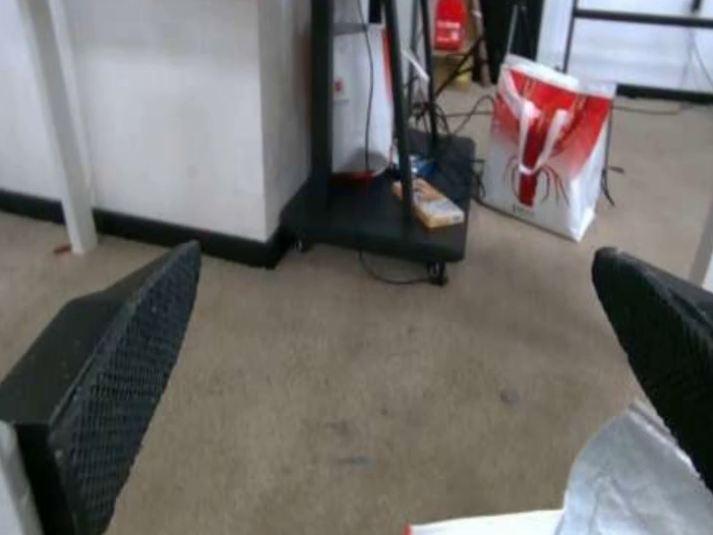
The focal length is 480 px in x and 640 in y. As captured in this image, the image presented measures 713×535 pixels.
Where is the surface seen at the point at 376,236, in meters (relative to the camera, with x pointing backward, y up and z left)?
(-1.029, 0.050, -0.041)

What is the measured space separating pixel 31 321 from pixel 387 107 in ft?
2.63

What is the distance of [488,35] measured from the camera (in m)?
2.60

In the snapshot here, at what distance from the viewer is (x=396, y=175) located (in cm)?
124.7

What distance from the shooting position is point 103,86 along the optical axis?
995 millimetres

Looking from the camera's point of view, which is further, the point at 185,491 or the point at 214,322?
the point at 214,322

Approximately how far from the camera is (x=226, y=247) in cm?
105.2

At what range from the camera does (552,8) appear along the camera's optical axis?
252.1 centimetres

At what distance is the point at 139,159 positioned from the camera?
1.04 m

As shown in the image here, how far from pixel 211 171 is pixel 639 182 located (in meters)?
1.39

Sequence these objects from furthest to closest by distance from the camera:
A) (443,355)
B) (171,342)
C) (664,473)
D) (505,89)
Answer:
(505,89), (443,355), (664,473), (171,342)

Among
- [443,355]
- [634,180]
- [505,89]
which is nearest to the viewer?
[443,355]

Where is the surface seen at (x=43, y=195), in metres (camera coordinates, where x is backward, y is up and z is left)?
(-1.146, 0.133, 0.766)

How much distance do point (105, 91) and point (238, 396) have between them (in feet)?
1.99

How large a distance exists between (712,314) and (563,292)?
3.381 feet

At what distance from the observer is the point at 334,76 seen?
41.83 inches

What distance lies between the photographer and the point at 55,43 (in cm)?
92.0

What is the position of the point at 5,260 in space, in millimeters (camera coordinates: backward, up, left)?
(-1025, 12, 766)

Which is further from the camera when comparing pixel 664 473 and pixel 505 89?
pixel 505 89

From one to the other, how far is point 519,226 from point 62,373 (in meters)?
1.30

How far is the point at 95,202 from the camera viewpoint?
3.632 ft

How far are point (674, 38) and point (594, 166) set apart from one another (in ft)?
5.73

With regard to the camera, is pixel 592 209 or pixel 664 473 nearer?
pixel 664 473
